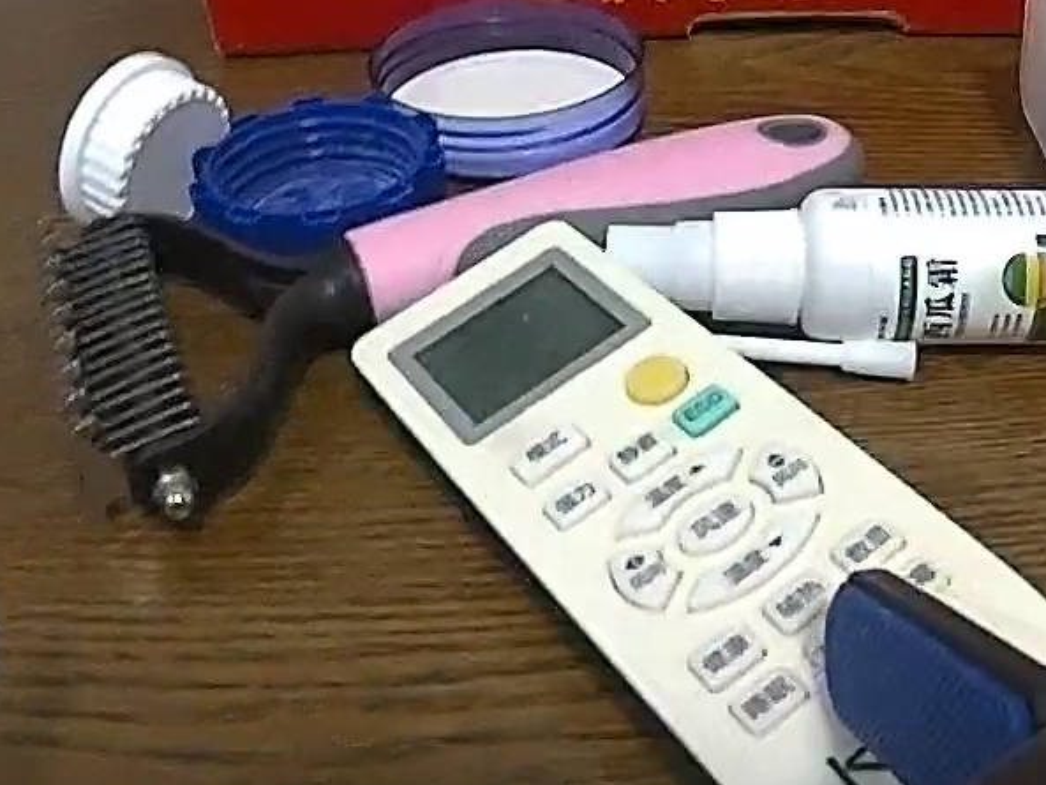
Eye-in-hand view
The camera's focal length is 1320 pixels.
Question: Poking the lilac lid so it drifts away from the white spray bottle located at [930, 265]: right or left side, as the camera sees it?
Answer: right

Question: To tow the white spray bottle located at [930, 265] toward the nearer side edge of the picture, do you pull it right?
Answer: yes

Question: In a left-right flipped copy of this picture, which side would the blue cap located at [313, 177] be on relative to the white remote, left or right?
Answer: right

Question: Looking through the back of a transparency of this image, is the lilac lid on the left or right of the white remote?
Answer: right

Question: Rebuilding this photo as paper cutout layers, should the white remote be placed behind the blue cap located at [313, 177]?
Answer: no

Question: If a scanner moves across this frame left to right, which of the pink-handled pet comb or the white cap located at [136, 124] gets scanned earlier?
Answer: the white cap

